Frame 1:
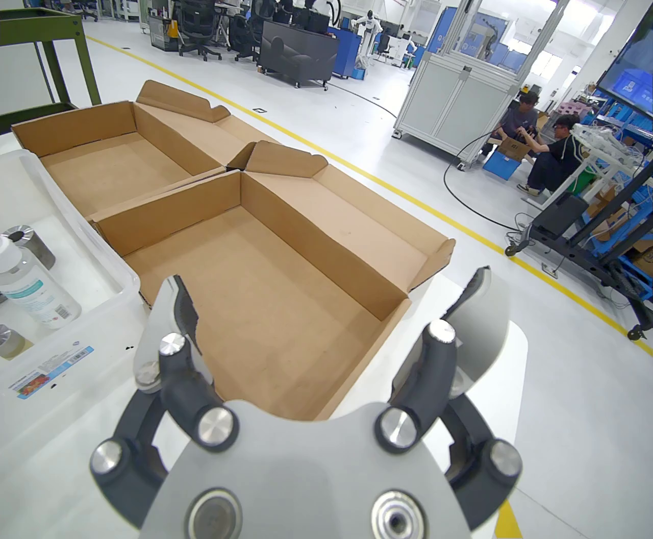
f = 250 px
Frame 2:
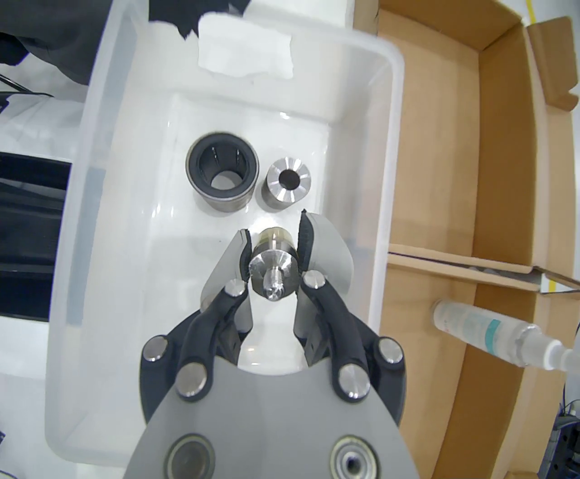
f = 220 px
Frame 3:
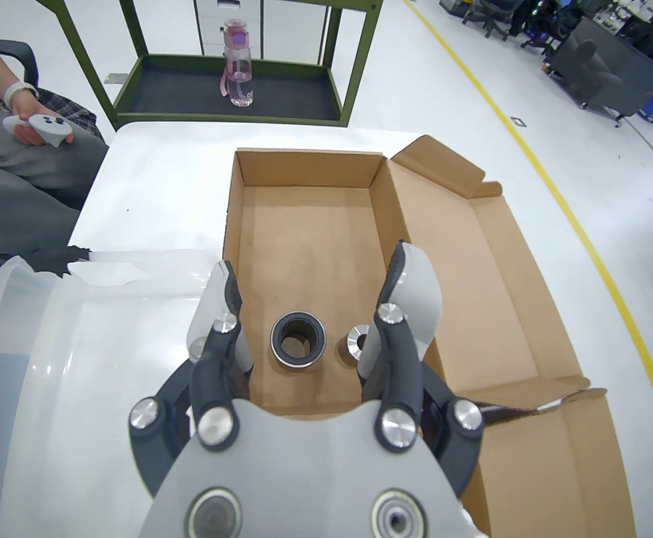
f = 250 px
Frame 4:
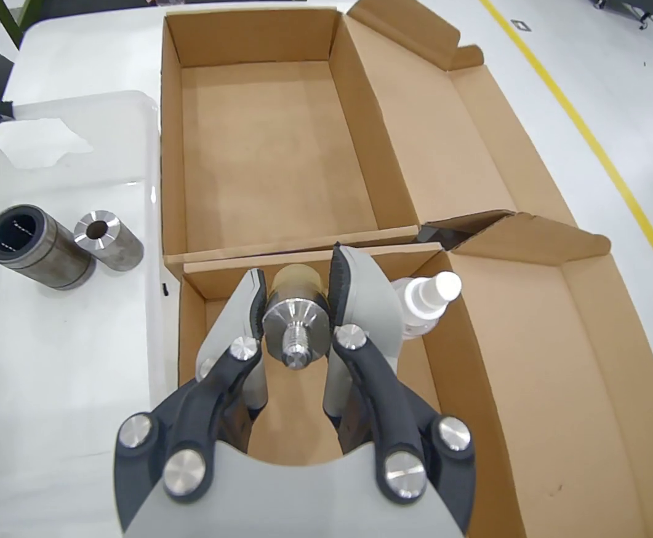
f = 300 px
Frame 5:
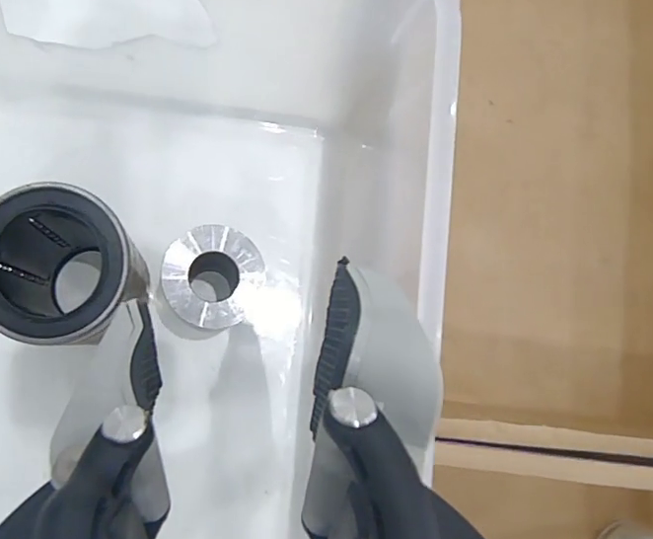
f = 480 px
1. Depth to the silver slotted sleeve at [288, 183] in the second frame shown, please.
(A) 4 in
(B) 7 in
B
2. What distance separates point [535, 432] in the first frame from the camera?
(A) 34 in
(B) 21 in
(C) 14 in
A
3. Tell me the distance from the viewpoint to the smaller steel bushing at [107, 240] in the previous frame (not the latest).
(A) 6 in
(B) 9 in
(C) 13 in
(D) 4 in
B
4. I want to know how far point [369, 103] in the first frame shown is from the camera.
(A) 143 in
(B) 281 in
A
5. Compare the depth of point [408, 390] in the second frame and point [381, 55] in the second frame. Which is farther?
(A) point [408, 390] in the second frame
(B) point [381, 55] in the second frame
A
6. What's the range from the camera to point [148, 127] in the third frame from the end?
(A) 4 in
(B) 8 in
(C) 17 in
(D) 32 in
C
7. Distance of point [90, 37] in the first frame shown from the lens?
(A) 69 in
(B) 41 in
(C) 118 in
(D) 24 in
C
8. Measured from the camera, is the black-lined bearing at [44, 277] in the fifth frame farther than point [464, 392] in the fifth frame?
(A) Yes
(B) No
B
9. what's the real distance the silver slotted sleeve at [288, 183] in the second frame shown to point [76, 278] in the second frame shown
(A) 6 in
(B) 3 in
A
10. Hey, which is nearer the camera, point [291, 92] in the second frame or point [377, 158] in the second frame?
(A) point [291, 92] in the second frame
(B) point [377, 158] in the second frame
B
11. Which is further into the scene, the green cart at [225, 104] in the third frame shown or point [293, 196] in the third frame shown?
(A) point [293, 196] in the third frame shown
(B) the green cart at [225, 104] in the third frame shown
B
